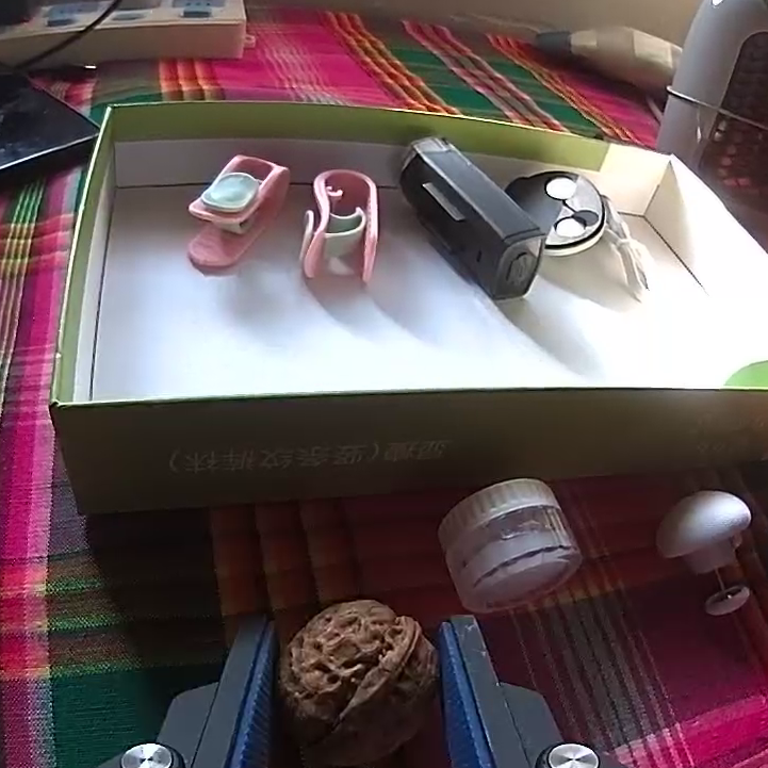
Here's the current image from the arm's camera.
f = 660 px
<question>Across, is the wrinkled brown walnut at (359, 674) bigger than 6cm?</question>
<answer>No</answer>
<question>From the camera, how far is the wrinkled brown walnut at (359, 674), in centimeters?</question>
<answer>10.6</answer>
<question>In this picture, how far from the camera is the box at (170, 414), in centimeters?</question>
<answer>11.8</answer>
